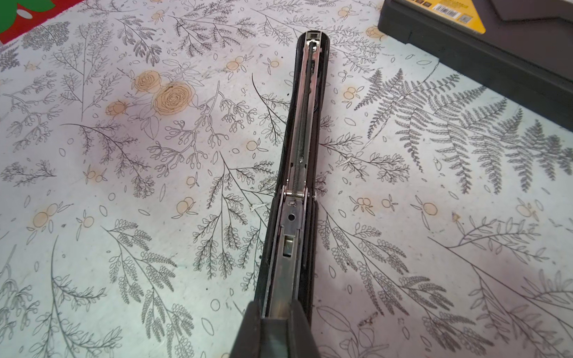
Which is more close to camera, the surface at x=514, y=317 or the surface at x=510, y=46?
the surface at x=514, y=317
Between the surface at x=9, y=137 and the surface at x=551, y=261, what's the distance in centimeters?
43.3cm
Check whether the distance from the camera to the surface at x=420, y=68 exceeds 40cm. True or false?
false
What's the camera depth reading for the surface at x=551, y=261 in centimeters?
14.4cm
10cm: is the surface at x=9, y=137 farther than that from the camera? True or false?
true
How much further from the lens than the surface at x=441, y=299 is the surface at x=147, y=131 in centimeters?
6.5cm
